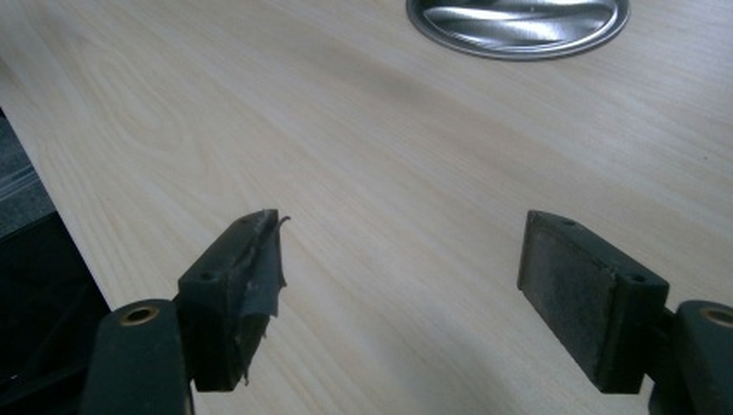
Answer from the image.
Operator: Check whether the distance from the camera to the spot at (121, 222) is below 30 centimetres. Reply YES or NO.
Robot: YES.
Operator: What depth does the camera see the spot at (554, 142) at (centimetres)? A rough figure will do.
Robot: 18
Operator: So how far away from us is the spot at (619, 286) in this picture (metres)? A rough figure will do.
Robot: 0.07
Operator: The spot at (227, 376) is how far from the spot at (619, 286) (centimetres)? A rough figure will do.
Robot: 7
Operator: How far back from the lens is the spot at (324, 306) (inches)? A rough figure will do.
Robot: 6
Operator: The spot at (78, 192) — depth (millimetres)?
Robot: 192
